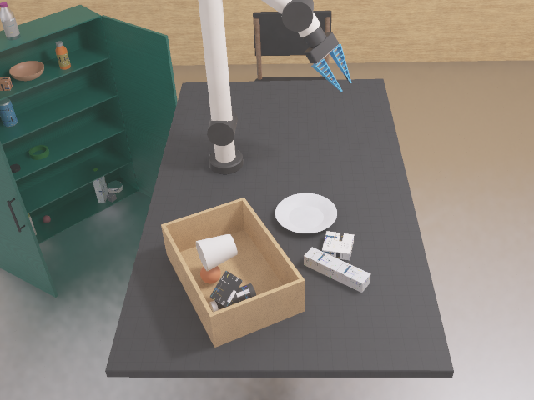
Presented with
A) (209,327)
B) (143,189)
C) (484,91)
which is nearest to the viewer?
(209,327)

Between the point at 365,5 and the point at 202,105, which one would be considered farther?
the point at 365,5

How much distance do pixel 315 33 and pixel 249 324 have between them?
87.3 centimetres

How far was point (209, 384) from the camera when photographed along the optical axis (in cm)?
254.1

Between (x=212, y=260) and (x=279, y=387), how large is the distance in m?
1.062

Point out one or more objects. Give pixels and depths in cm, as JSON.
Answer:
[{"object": "card", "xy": [226, 288], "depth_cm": 164.9}, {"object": "plate", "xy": [306, 212], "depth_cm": 196.5}]

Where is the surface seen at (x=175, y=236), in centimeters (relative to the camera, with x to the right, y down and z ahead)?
(-26.6, 10.6, 180.8)

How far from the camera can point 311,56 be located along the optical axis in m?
1.868

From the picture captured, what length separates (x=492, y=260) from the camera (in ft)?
9.916

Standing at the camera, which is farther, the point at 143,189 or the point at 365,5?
the point at 365,5

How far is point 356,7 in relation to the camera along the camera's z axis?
437.9 cm

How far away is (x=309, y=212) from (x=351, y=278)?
338 mm

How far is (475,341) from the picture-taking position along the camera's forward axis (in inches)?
104.64

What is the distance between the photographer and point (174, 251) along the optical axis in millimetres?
1692

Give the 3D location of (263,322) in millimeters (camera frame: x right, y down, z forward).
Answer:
(-10, 316, 1609)

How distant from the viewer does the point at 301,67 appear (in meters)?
4.619

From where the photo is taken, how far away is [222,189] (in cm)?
207.9

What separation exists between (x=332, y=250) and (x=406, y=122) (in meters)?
2.393
